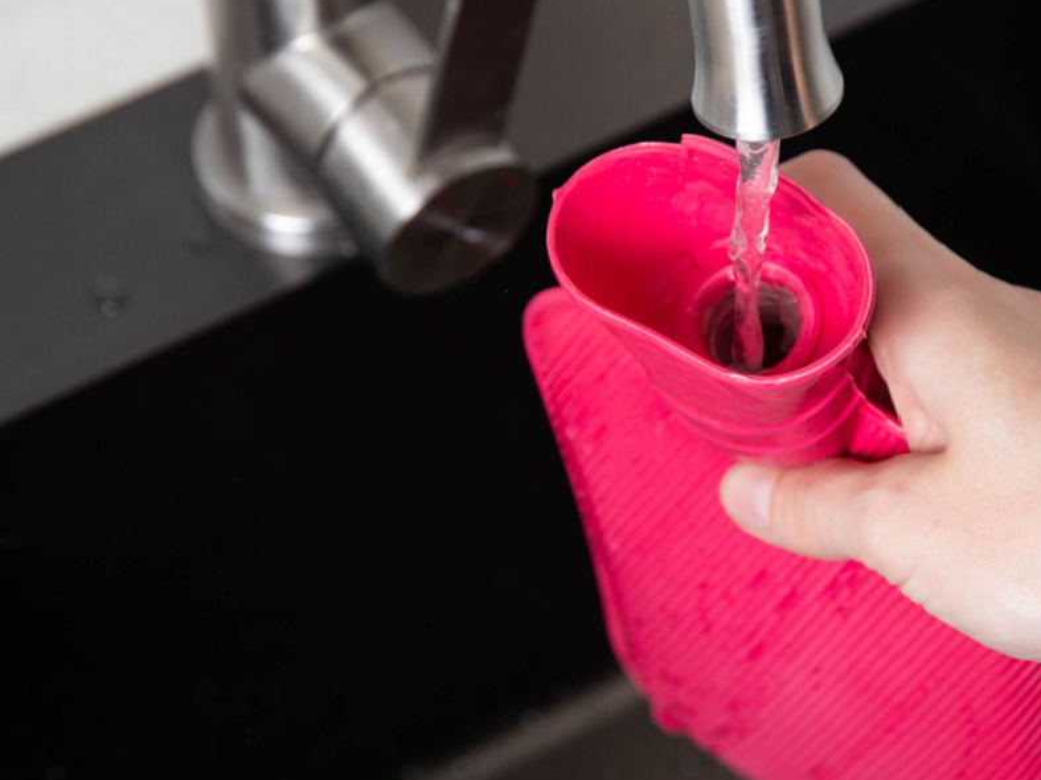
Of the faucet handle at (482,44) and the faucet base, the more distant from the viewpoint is the faucet base.
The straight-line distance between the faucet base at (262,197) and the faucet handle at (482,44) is 0.184 m.
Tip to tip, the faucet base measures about 0.068 m.
